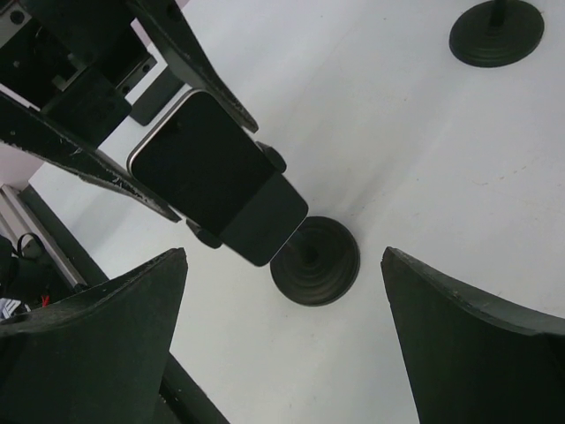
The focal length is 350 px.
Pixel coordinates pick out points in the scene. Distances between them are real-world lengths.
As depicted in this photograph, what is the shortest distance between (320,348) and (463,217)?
22.0 cm

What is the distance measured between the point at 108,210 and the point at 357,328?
46.5 cm

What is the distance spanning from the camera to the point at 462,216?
1.292 ft

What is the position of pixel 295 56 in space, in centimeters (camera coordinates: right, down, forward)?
(1.5, -27.0, 58.9)

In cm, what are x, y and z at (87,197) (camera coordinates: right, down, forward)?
(-36.6, -3.1, 63.2)

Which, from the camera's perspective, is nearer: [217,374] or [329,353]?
[329,353]

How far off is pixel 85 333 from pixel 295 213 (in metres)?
0.225

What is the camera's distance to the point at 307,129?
51.9cm

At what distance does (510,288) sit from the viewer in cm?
35.0

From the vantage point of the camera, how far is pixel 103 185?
20.6 centimetres

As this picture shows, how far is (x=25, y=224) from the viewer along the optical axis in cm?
64.4

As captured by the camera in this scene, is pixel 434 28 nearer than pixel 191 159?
No

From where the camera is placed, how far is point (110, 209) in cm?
59.7

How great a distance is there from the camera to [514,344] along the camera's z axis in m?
0.062

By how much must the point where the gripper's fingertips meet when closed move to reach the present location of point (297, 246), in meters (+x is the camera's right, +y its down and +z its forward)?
(0.014, 0.019, 0.247)

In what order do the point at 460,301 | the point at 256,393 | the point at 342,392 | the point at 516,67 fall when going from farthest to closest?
the point at 516,67 → the point at 256,393 → the point at 342,392 → the point at 460,301

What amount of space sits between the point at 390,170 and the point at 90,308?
1.364 feet

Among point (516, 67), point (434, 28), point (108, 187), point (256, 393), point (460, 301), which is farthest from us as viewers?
point (434, 28)

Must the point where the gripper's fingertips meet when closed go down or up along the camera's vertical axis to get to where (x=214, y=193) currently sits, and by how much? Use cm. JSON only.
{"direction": "up", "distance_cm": 3.1}

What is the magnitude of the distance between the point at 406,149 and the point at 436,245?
5.28 inches

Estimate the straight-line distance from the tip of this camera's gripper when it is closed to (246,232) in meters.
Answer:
0.125

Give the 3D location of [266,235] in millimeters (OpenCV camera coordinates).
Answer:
(-17, 17, 284)

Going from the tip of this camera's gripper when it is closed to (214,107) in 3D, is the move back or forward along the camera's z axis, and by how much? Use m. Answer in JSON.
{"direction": "forward", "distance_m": 0.068}

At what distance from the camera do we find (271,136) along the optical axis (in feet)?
1.764

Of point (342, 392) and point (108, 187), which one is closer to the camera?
point (108, 187)

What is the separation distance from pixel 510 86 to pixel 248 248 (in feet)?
1.319

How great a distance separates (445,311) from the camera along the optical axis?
9.0 cm
